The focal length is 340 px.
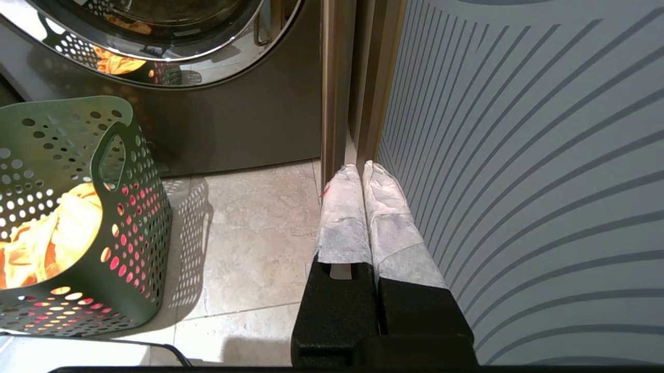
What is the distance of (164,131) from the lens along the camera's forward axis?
77.4 cm

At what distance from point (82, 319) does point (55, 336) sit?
106 millimetres

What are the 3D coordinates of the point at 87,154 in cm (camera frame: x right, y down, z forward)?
(-53.2, -7.4, 72.3)

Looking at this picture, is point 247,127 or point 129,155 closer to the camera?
point 129,155

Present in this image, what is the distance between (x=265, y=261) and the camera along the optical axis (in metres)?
0.776

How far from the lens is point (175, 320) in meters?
0.687

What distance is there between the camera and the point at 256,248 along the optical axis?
796 mm

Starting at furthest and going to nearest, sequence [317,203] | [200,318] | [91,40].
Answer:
[317,203]
[200,318]
[91,40]

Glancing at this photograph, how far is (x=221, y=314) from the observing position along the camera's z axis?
0.699m

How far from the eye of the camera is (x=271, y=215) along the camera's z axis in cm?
85.4

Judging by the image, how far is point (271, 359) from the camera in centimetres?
64.4

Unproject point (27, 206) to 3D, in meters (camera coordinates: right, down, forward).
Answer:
(-0.618, 0.037, 0.673)

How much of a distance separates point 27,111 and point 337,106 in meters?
0.675

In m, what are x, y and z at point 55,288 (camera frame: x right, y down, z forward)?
(-0.369, 0.134, 0.443)

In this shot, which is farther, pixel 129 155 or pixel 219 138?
pixel 219 138

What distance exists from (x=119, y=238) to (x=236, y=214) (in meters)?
0.338

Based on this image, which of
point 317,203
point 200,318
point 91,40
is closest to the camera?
point 91,40

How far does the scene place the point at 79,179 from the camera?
76.4cm

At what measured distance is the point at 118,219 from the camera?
20.70 inches

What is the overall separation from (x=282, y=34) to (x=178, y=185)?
1.643ft

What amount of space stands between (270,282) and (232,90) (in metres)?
0.427

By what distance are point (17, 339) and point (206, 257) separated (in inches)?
14.51
